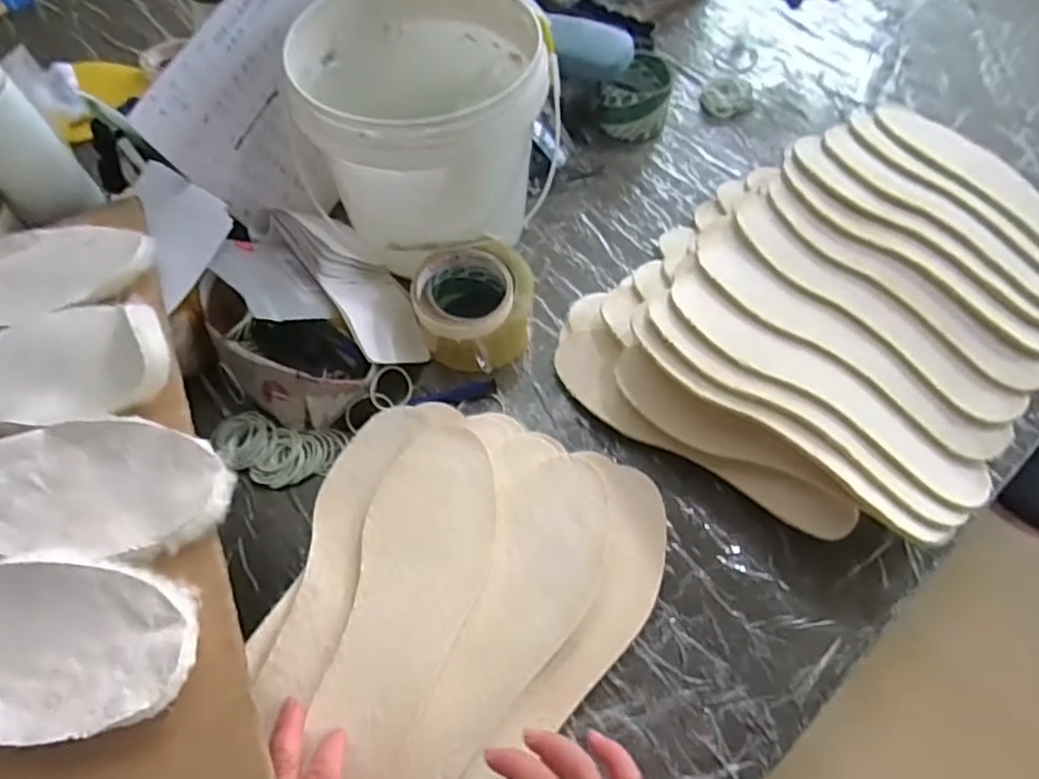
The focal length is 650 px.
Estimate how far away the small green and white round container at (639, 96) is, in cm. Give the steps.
Opposite edges: (639, 51), (639, 142)
Actual size ~ 10.5 cm
Apparent size = 142 - 51 = 91 px
Depth = focal length * actual size / apparent size = 650 * 10.5 / 91 = 75.0 cm
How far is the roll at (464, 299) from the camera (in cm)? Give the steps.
Opposite edges: (483, 241), (483, 373)
Actual size ~ 11.9 cm
Apparent size = 373 - 241 = 132 px
Depth = focal length * actual size / apparent size = 650 * 11.9 / 132 = 58.6 cm
